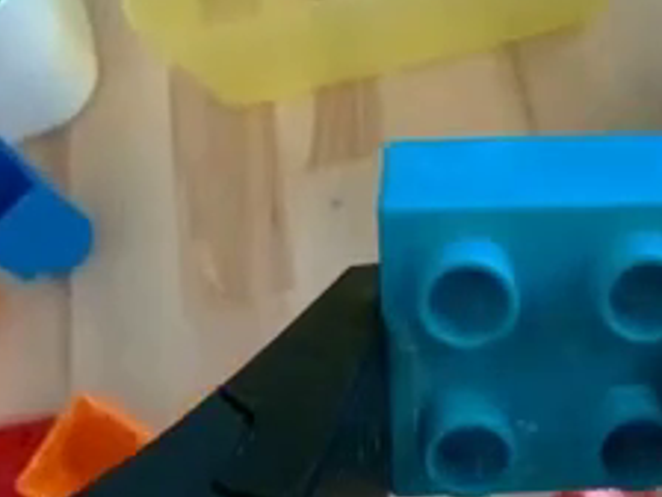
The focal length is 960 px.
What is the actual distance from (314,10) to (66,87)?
4.51 inches

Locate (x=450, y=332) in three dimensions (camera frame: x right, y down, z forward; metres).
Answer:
(0.011, 0.007, 0.086)

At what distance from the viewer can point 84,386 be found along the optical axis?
0.37m

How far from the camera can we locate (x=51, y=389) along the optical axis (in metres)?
0.38

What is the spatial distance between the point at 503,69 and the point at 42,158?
192 mm

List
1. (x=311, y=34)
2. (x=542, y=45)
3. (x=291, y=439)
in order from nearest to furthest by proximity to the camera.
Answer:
(x=291, y=439) → (x=311, y=34) → (x=542, y=45)

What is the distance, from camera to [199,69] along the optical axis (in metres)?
0.36

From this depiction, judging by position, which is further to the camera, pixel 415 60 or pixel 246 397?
pixel 415 60

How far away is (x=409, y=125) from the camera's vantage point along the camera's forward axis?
1.237 ft

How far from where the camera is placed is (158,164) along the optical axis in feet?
1.31

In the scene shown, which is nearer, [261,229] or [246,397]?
[246,397]

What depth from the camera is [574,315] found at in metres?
0.09

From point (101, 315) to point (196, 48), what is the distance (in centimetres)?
10.8

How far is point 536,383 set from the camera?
9.0cm

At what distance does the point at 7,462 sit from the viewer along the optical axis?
0.35 meters

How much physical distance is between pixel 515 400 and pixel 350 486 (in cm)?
2.1

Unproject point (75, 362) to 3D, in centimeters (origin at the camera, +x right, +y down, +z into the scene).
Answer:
(-9.3, 4.1, 37.7)
